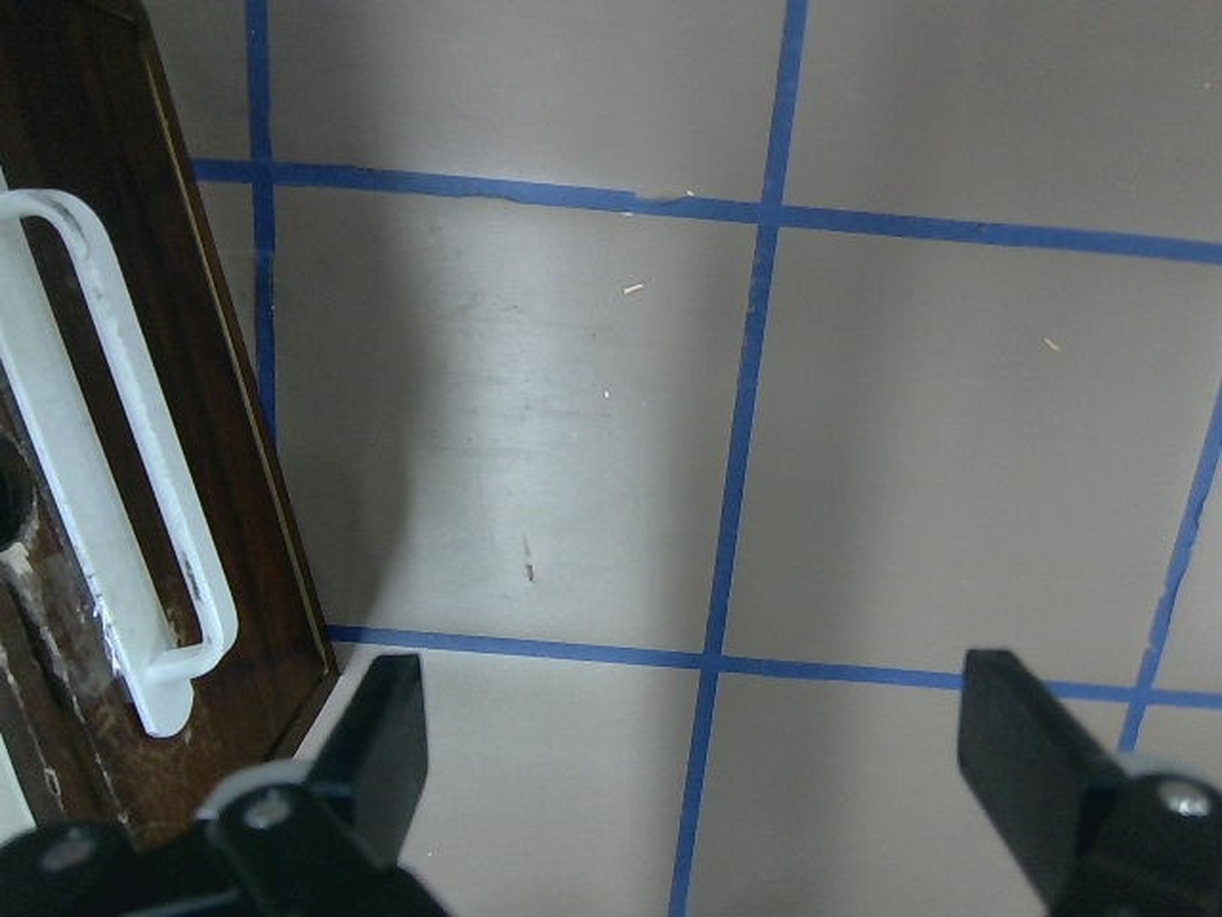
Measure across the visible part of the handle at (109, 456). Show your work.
Actual size ≈ 17.6 cm
Edge pixels: (18, 192), (192, 692)
Size in pixels = √((192 - 18)² + (692 - 192)²) = 529 px
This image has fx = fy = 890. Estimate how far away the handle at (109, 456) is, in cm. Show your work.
Depth = focal length · actual size / size in pixels = 890 · 17.6 / 529 = 29.6 cm
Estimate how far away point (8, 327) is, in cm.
26.4
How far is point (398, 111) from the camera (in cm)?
40.3
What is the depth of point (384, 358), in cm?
43.5
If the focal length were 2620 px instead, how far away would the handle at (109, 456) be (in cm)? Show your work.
Depth = focal length · actual size / size in pixels = 2620 · 17.6 / 529 = 87.2 cm
